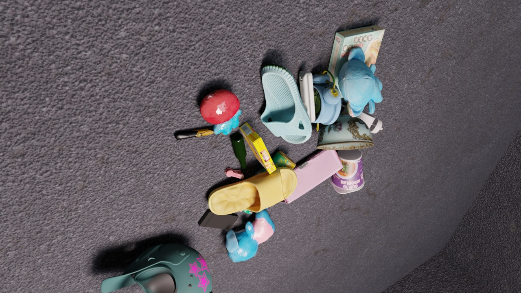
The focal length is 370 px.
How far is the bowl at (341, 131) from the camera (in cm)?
106.5
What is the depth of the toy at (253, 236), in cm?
124.5
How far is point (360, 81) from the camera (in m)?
0.94
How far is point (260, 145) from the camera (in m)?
0.99
